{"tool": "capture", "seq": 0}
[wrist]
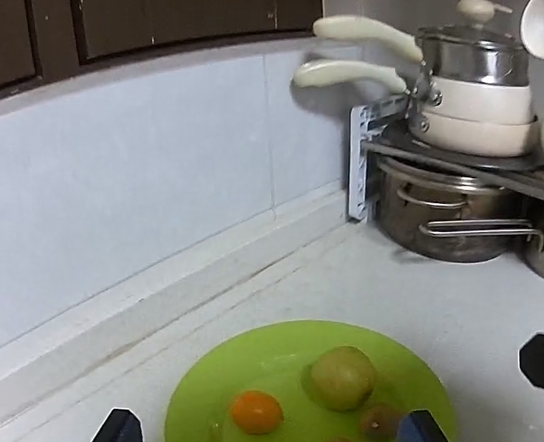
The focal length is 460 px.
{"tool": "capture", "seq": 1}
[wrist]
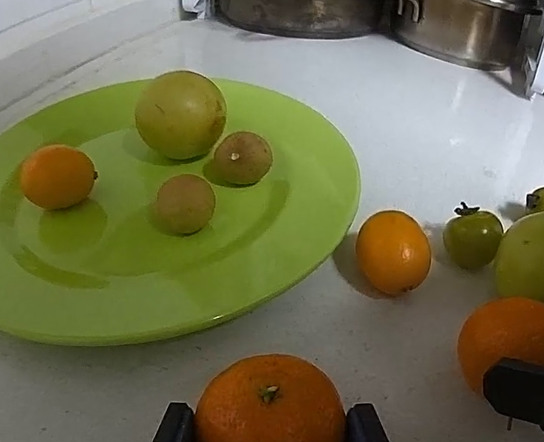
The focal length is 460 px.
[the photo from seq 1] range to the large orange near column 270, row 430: 10 centimeters
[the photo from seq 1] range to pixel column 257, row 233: 20 centimeters
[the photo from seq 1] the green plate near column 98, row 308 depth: 16 centimeters
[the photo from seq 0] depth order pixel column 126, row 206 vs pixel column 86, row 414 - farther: Pixel column 126, row 206
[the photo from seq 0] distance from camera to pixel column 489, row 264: 53 centimeters
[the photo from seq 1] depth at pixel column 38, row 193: 20 centimeters
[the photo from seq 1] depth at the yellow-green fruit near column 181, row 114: 23 centimeters
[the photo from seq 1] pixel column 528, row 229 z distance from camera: 17 centimeters
